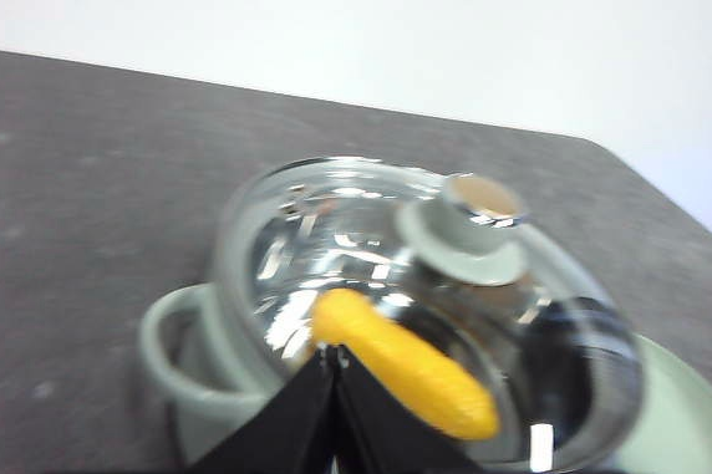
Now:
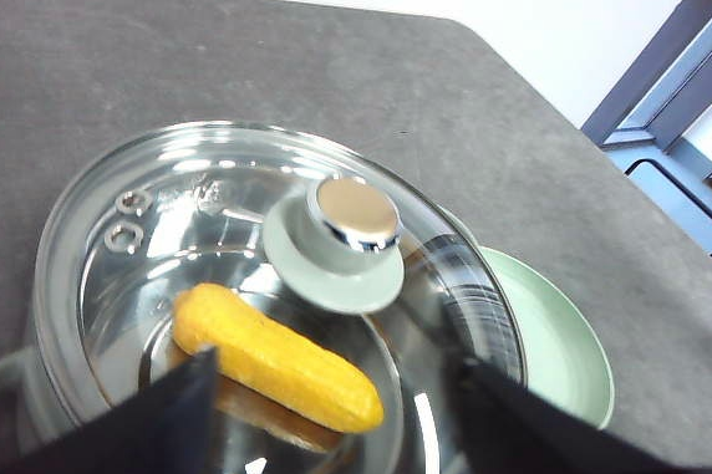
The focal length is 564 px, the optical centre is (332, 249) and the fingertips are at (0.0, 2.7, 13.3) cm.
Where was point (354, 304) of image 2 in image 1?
[477, 278]
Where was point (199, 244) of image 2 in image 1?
[342, 270]
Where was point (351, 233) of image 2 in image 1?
[479, 210]
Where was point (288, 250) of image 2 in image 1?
[425, 233]
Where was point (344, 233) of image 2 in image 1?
[474, 211]
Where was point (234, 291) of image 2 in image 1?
[367, 299]
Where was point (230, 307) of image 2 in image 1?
[363, 308]
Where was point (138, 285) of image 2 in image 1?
[292, 290]
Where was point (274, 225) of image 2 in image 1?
[413, 218]
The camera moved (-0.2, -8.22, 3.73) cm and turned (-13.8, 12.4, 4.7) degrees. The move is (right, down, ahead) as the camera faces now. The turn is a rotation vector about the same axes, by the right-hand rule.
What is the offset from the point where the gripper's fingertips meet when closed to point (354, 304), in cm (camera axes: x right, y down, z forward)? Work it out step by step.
Match in image 1: (477, 278)
Lens distortion: small
Without the rotation = (477, 278) rotated by (13.8, -12.4, -4.7) degrees = (349, 135)
Disparity in y = 135 - 304 = -169 px
Pixels from centre = 135 - 249 = -114 px
Depth = (focal length * move down - pixels from centre * move ahead) / disparity = (564 * (-8.22) - (-114) * 3.73) / (-169) = (-4636.08 - (-425.22)) / (-169) = -4210.86 / (-169) = 24.9 cm
Right of the camera = (x - centre x) * depth / focal length = (354 - 332) * 24.9 / 564 = 1.0 cm
Down from the camera = (y - centre y) * depth / focal length = (304 - 249) * 24.9 / 564 = 2.4 cm
Offset = (right, down, depth) - fingertips = (1.0, 2.4, 24.9) - (0.0, 2.7, 13.3) = (1.0, -0.3, 11.6) cm
Is that point where the fingertips would close? no
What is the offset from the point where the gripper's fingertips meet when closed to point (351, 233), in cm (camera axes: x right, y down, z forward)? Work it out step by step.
Match in image 1: (479, 210)
Lens distortion: small
Without the rotation = (479, 210) rotated by (13.8, -12.4, -4.7) degrees = (348, 64)
Disparity in y = 64 - 233 = -169 px
Pixels from centre = 64 - 249 = -185 px
Depth = (focal length * move down - pixels from centre * move ahead) / disparity = (564 * (-8.22) - (-185) * 3.73) / (-169) = (-4636.08 - (-690.05)) / (-169) = -3946.03 / (-169) = 23.3 cm
Right of the camera = (x - centre x) * depth / focal length = (351 - 332) * 23.3 / 564 = 0.8 cm
Down from the camera = (y - centre y) * depth / focal length = (233 - 249) * 23.3 / 564 = -0.7 cm
Offset = (right, down, depth) - fingertips = (0.8, -0.7, 23.3) - (0.0, 2.7, 13.3) = (0.8, -3.4, 10.0) cm
Is that point where the fingertips would close? no
